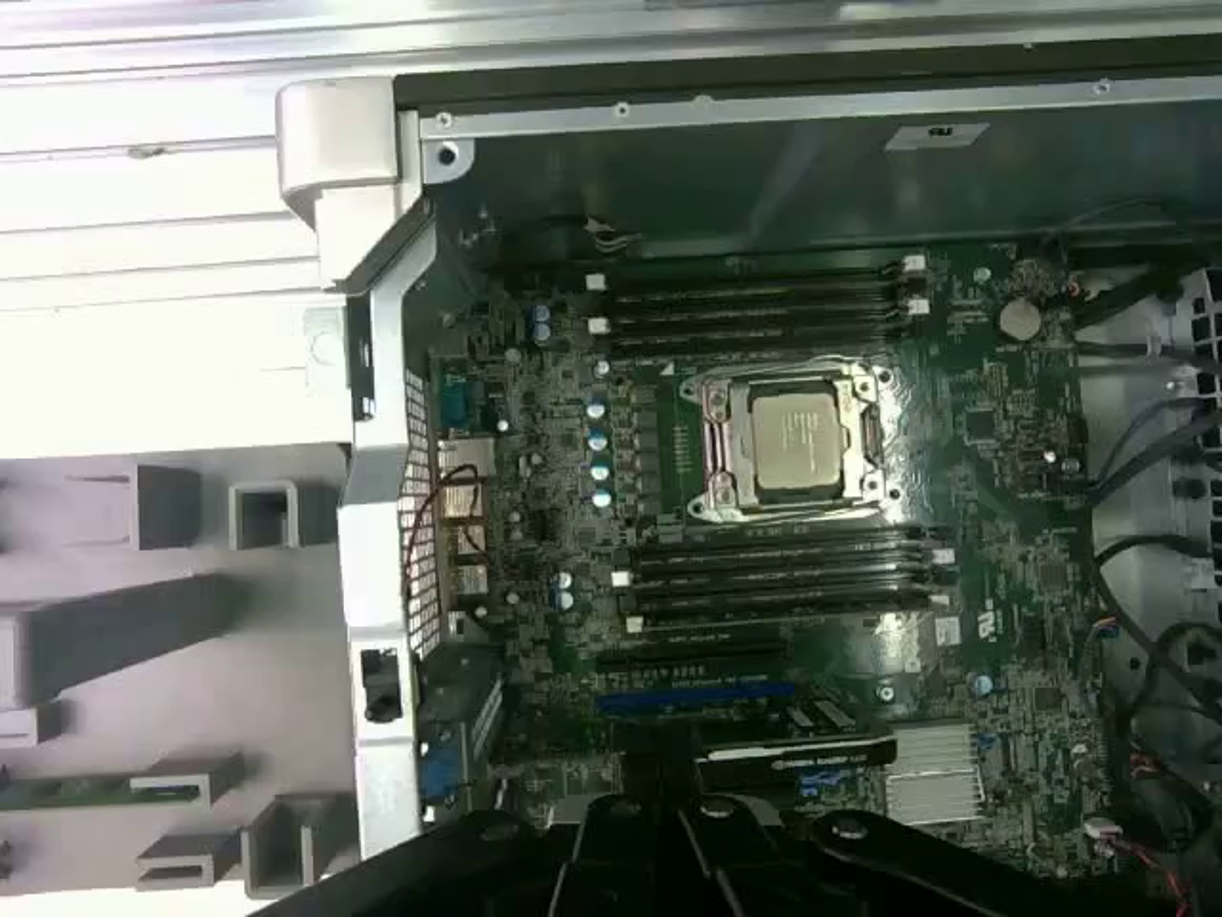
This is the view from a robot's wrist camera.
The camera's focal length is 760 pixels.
Is the square silver processor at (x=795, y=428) less than 0.03m wide from edge to edge?
=> Nope.
With the camera as the reference point, is the taller grey block at (x=58, y=644) closer or farther than the square silver processor?
=> closer
To be horizontally centred in the wrist-camera photo, does the taller grey block at (x=58, y=644) need to move right or left?
=> right
Left or right: which way does the square silver processor travel to reach the taller grey block at (x=58, y=644) in this shot?
=> left
The square silver processor stays where it is. Does the taller grey block at (x=58, y=644) need to move up or down in the image to get there?
=> up
